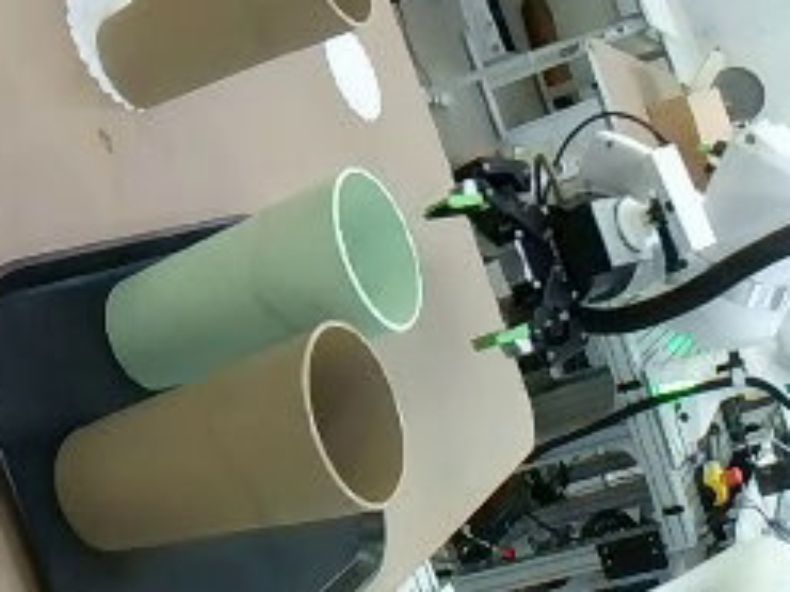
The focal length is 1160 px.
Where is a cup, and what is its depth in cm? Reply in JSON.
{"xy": [295, 436], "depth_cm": 48.4}
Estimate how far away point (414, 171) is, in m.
1.108
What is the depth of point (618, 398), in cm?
277.5
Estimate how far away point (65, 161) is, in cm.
63.1
